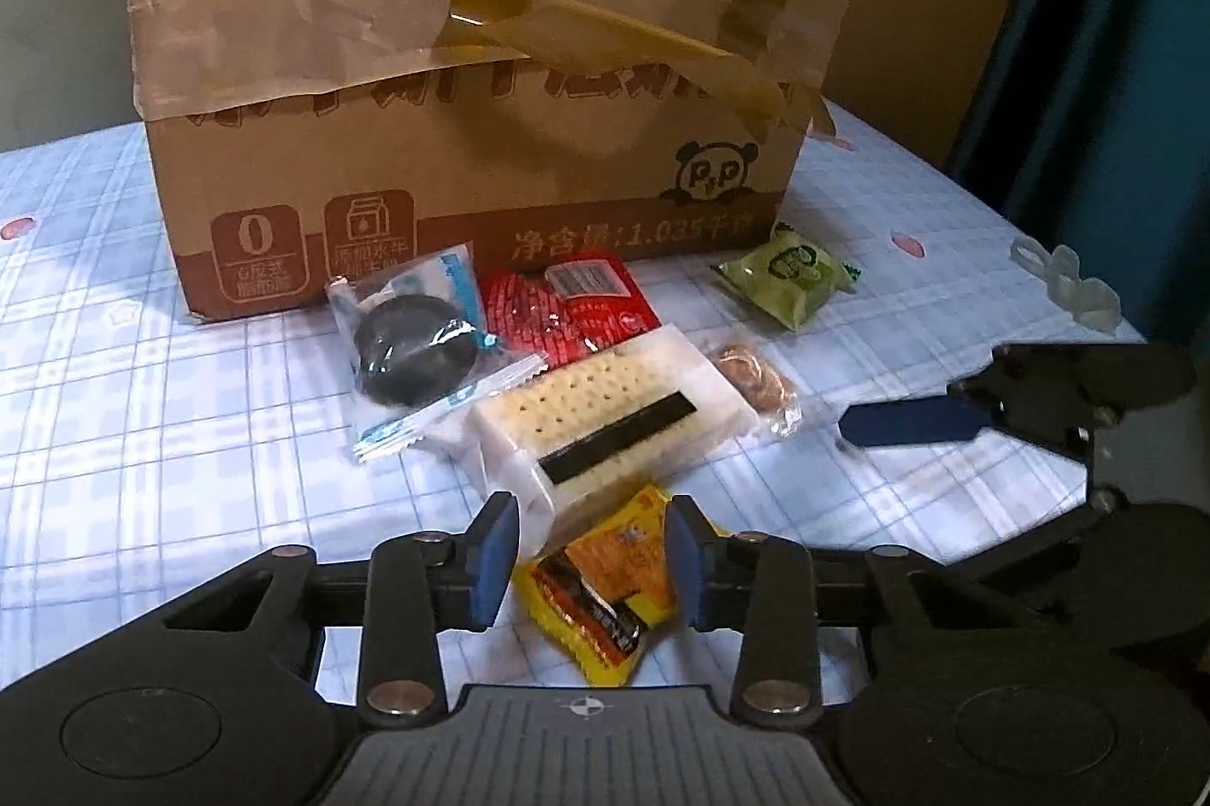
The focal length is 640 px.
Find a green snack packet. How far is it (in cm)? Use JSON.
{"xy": [785, 275], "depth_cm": 29.6}
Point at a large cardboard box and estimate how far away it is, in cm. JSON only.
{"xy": [534, 20], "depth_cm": 18.5}
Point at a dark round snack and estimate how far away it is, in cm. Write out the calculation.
Location: (420, 348)
Edge pixels: (416, 295), (416, 406)
Size in the image = 406 − 295 = 111 px
True size ≈ 4.0 cm
Depth = focal length × true size / size in the image = 640 × 4.0 / 111 = 23.1 cm
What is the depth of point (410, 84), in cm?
20.5
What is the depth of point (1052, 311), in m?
0.357
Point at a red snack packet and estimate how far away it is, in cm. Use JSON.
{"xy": [581, 306], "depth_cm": 25.9}
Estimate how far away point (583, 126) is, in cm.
24.5
